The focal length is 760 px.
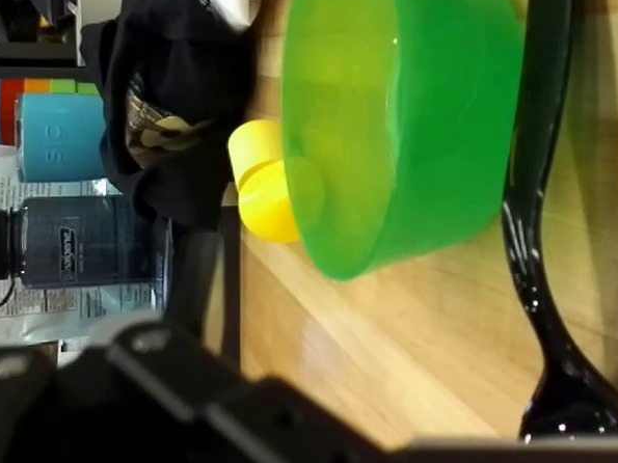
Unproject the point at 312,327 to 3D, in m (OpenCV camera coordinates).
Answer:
(0.002, 0.056, 0.452)

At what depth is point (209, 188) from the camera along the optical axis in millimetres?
578

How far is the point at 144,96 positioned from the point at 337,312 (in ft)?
0.779

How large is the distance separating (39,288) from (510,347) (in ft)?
1.865

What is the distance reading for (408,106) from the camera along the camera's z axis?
197mm

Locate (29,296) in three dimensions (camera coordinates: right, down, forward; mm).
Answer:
(-271, 63, 740)

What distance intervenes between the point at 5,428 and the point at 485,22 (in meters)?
0.169

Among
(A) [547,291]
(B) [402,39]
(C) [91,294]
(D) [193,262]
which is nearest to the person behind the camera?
(B) [402,39]

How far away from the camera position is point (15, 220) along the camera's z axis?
70.2 centimetres

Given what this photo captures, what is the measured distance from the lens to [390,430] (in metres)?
0.351

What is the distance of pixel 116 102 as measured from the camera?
55.4cm

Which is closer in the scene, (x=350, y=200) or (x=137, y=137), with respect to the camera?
(x=350, y=200)

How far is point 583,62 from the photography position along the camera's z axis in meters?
0.205

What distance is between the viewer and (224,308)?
625 millimetres

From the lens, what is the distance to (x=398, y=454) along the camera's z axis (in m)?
0.086

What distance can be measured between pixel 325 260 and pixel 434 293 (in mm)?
53

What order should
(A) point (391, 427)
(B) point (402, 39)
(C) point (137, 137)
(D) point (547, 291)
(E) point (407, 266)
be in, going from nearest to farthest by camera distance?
(B) point (402, 39)
(D) point (547, 291)
(E) point (407, 266)
(A) point (391, 427)
(C) point (137, 137)

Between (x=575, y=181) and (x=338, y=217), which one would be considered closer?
(x=575, y=181)

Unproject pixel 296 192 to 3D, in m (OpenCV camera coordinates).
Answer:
(-0.005, -0.016, 0.299)

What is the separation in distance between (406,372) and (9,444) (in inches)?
9.94

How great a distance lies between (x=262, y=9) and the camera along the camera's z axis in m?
0.508

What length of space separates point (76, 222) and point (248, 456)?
0.660 meters

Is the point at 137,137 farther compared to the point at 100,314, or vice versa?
the point at 100,314
